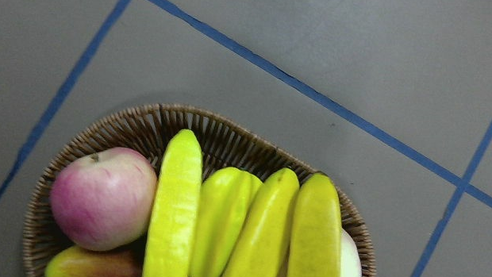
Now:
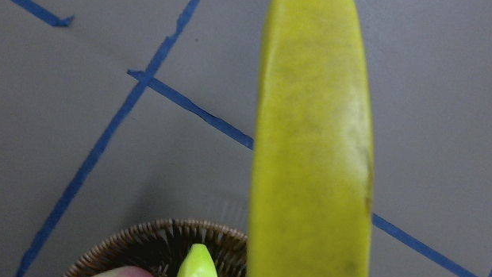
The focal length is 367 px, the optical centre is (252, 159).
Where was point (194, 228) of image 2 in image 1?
[180, 113]
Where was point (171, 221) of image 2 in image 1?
[158, 105]
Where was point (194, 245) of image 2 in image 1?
[180, 130]
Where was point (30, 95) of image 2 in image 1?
[24, 1]
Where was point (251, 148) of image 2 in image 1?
[236, 52]
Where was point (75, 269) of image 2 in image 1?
[68, 149]
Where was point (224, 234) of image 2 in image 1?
[208, 120]
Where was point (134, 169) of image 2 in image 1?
[124, 70]
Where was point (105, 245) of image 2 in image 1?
[96, 127]
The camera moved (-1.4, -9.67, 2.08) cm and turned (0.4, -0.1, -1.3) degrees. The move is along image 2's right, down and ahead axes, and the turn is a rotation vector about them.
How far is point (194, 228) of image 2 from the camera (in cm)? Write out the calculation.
Match in image 1: (180, 113)
Lens distortion: small
Corrected for the turn = (180, 113) rotated by (-0.4, 0.1, 1.3) degrees = (182, 114)
Shift in y = 114 - 228 = -114 px
Pixels from centre = 114 - 159 = -45 px
Depth = (focal length · move down - pixels from centre · move ahead) / shift = (367 · (-9.67) - (-45) · 2.08) / (-114) = (-3548.89 - (-93.6)) / (-114) = -3455.29 / (-114) = 30.3 cm
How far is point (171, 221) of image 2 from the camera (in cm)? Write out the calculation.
Match in image 1: (158, 105)
Lens distortion: small
Corrected for the turn = (158, 105) rotated by (-0.4, 0.1, 1.3) degrees = (160, 106)
Shift in y = 106 - 221 = -115 px
Pixels from centre = 106 - 159 = -53 px
Depth = (focal length · move down - pixels from centre · move ahead) / shift = (367 · (-9.67) - (-53) · 2.08) / (-115) = (-3548.89 - (-110.24)) / (-115) = -3438.65 / (-115) = 29.9 cm
